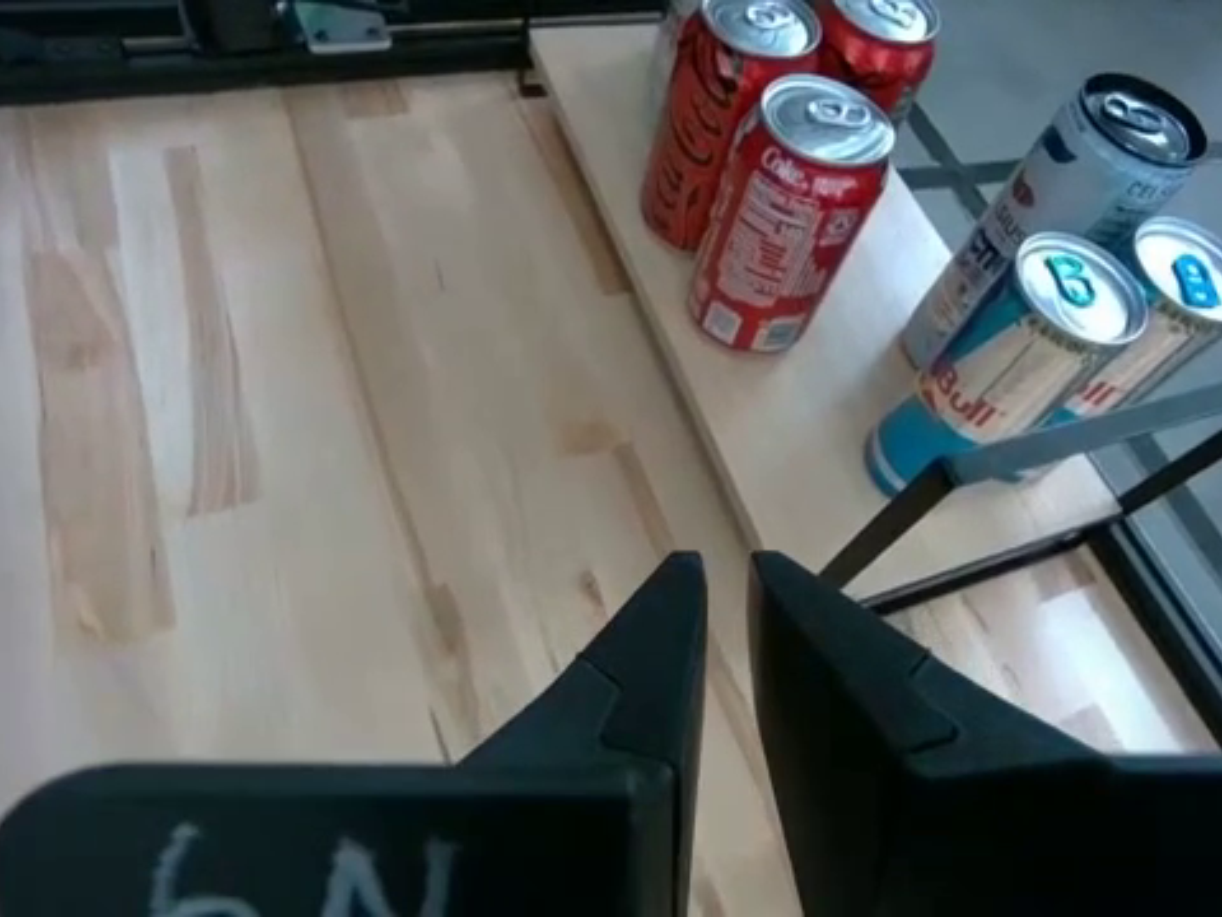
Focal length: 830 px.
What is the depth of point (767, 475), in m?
0.390
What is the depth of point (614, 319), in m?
0.474
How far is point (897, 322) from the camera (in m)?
0.457
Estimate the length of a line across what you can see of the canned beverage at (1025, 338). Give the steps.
Real size ≈ 13.5 cm
Edge pixels: (871, 472), (1115, 260)
Size in pixels = √((1115 - 871)² + (472 - 260)²) = 323 px
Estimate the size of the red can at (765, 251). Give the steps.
Real size ≈ 12.6 cm
Edge pixels: (720, 342), (848, 86)
Size in pixels = √((848 - 720)² + (342 - 86)²) = 286 px
